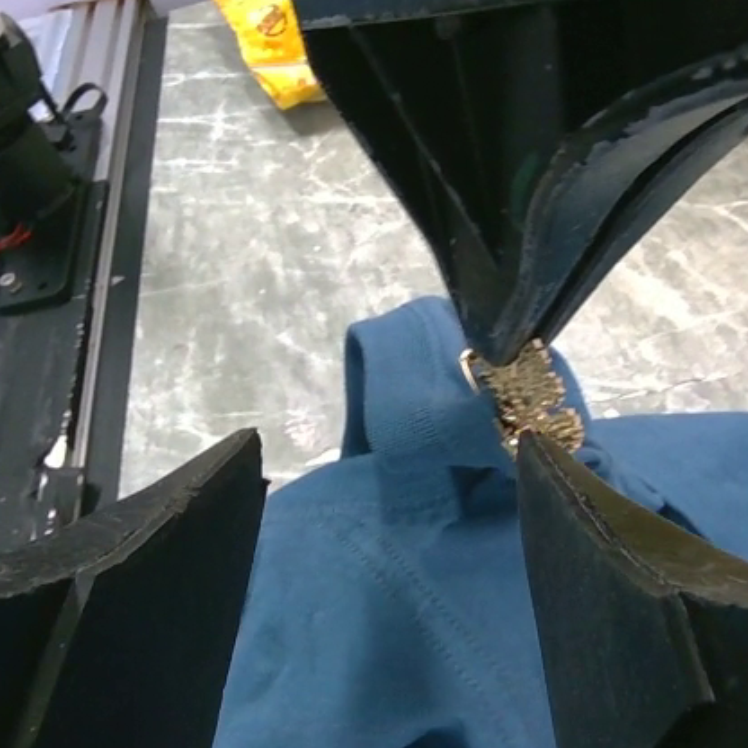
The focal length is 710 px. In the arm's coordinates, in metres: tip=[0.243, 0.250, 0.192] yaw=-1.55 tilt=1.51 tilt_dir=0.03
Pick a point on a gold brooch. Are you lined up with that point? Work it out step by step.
Gold brooch: at (527, 389)
Going straight down, the gripper lands at: (417, 529)
Gap right in the image ≈ 0.030 m
Gap up in the image ≈ 0.011 m
Image right, in the arm's axes = (cos(yaw), sin(yaw)) = (cos(-1.55), sin(-1.55)) = (0.021, -1.000)
Image up, in the arm's axes = (-sin(yaw), cos(yaw)) = (1.000, 0.021)
Move = gap right × image right + gap up × image up = 0.030 × (0.021, -1.000) + 0.011 × (1.000, 0.021) = (0.012, -0.030) m
New position = tip + move = (0.243, 0.250) + (0.012, -0.030) = (0.255, 0.220) m
Distance to move = √(0.012² + (-0.030)²) = 0.032 m
Lined up (within 0.02 m)? 0.032 ≥ 0.02, so no
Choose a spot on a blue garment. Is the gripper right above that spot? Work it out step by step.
Blue garment: at (387, 667)
Going straight down, the gripper lands at: (417, 529)
Gap right in the image ≈ -0.008 m
Gap up in the image ≈ -0.033 m
Image right, in the arm's axes = (cos(yaw), sin(yaw)) = (cos(-1.55), sin(-1.55)) = (0.021, -1.000)
Image up, in the arm's axes = (-sin(yaw), cos(yaw)) = (1.000, 0.021)
Move = gap right × image right + gap up × image up = -0.008 × (0.021, -1.000) + (-0.033) × (1.000, 0.021) = (-0.033, 0.007) m
New position = tip + move = (0.243, 0.250) + (-0.033, 0.007) = (0.210, 0.257) m
Distance to move = √((-0.033)² + 0.007²) = 0.034 m
Lined up (within 0.02 m)? 0.034 ≥ 0.02, so no
